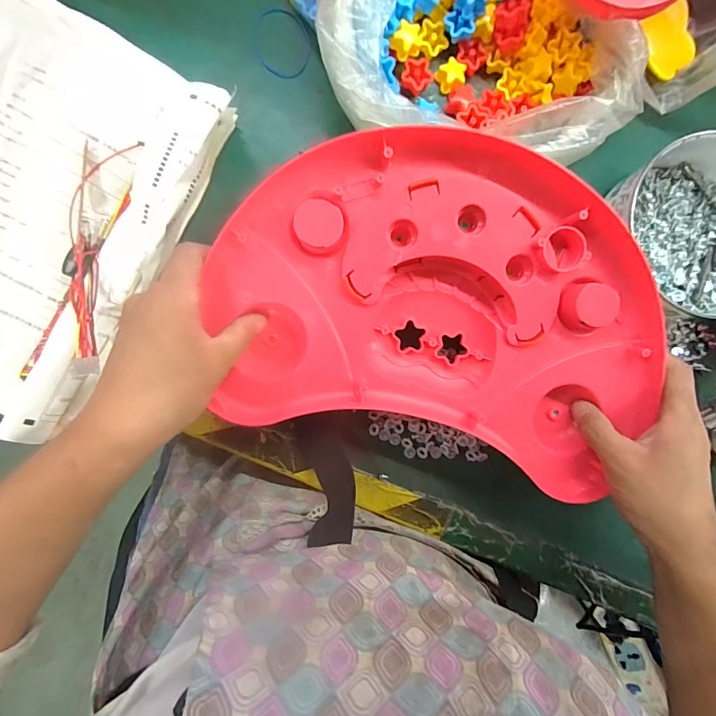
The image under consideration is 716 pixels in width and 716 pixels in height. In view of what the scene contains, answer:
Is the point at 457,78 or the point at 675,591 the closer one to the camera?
the point at 675,591

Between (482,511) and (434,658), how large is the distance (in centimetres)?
17.3

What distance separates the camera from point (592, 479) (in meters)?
0.316

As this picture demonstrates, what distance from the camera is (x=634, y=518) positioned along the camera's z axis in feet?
0.890

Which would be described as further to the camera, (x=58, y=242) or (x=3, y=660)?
(x=58, y=242)

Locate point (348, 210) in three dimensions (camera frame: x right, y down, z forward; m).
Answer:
(-0.007, -0.104, 0.282)

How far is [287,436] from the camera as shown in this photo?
1.076ft

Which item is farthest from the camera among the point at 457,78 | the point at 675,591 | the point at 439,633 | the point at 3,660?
the point at 457,78

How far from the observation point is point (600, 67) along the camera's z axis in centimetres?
32.1

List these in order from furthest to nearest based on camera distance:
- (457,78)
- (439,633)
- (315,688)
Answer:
(457,78)
(439,633)
(315,688)

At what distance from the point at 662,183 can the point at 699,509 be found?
10.59 inches

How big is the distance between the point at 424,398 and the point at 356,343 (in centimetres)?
6.8

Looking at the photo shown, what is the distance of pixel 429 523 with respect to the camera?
337mm

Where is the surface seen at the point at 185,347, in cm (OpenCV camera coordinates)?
(-9.9, -0.6, 23.0)

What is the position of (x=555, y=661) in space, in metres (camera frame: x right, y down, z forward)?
(0.099, 0.151, 0.199)

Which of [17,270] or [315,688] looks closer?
[315,688]

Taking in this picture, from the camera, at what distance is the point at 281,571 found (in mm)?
225

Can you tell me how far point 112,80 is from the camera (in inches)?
11.68

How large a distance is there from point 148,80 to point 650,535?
480 millimetres

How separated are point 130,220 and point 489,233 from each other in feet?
0.855

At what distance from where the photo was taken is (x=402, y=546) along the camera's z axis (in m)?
0.297

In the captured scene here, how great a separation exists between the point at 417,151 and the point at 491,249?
8.6 centimetres

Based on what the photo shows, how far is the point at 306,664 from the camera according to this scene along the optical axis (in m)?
0.172
